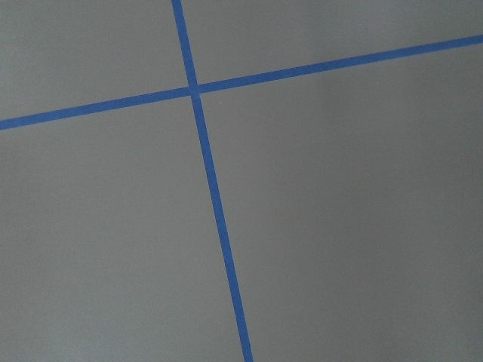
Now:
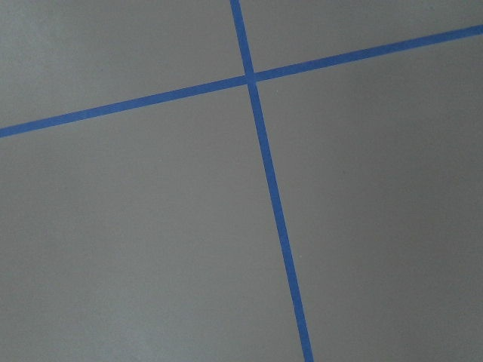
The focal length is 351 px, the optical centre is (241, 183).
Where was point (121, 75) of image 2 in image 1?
[59, 82]
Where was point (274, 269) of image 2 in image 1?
[217, 280]
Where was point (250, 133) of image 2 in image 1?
[193, 144]
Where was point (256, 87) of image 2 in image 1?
[199, 99]
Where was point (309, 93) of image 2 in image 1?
[252, 106]
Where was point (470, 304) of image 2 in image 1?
[403, 309]
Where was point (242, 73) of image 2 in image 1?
[186, 85]
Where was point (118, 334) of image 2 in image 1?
[53, 352]
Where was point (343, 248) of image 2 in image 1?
[284, 258]
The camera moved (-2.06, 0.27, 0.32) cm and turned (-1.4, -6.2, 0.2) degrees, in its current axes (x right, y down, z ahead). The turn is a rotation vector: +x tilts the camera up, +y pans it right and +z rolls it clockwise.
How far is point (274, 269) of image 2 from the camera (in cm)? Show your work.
Match in image 1: (217, 280)
Lens distortion: small
Corrected for the turn = (217, 280) rotated by (1.4, 6.2, -0.2) degrees = (255, 271)
Disparity in x = 255 - 274 = -19 px
Pixels from centre = 255 - 241 = 14 px
Depth = (focal length × move right - pixels from centre × move ahead) / disparity = (351 × (-2.06) - 14 × 0.32) / (-19) = (-723.06 - 4.48) / (-19) = -727.54 / (-19) = 38.3 cm
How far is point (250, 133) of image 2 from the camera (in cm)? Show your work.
Match in image 1: (193, 144)
Lens distortion: small
Corrected for the turn = (193, 144) rotated by (1.4, 6.2, -0.2) degrees = (231, 136)
Disparity in x = 231 - 250 = -19 px
Pixels from centre = 231 - 241 = -10 px
Depth = (focal length × move right - pixels from centre × move ahead) / disparity = (351 × (-2.06) - (-10) × 0.32) / (-19) = (-723.06 - (-3.2)) / (-19) = -719.86 / (-19) = 37.9 cm
